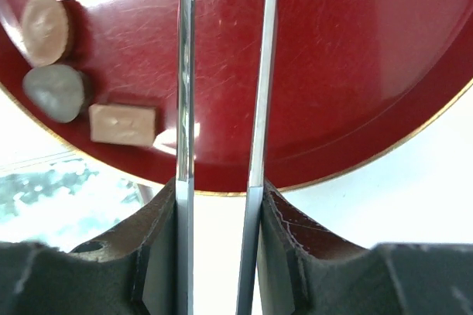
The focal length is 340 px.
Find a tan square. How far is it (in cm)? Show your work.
Location: (122, 124)
Endpoints: (90, 122), (155, 127)
Span in the image = sqrt((155 - 90)^2 + (127 - 122)^2) = 65 px
True span: about 3.7 cm
Depth = focal length * true span / span in the image = 340 * 3.7 / 65 = 19.4 cm
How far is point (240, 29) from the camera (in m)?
0.18
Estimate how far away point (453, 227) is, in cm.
21.5
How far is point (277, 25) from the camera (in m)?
0.18
